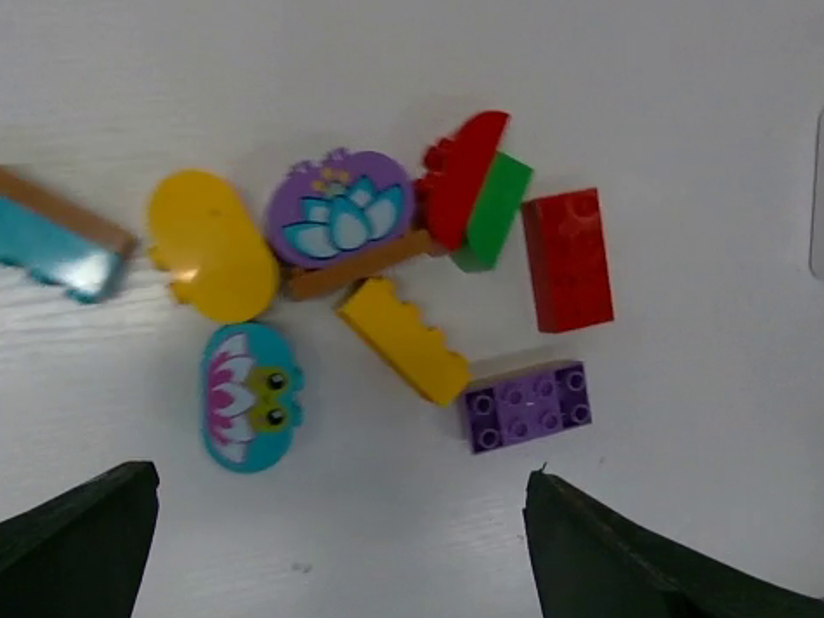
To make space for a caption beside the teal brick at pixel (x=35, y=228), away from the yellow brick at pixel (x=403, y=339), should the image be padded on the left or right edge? left
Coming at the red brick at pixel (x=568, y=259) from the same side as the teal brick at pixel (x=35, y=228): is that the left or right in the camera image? left
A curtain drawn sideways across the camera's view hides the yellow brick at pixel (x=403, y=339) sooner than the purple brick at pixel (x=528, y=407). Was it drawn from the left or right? left
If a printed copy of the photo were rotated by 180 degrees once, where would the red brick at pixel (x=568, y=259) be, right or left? left
